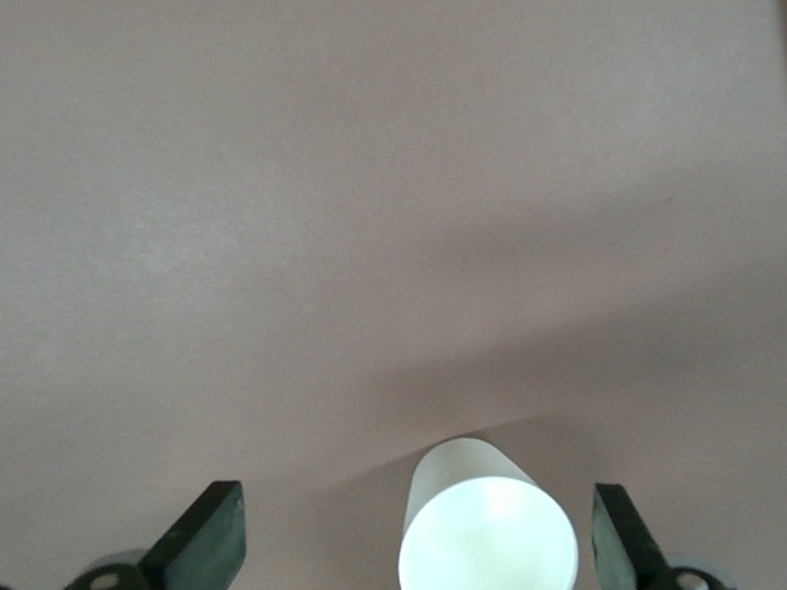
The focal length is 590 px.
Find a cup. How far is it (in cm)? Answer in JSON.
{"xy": [487, 561], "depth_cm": 25.4}
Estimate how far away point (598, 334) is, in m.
0.334
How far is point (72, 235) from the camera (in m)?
0.297
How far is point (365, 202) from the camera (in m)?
0.312
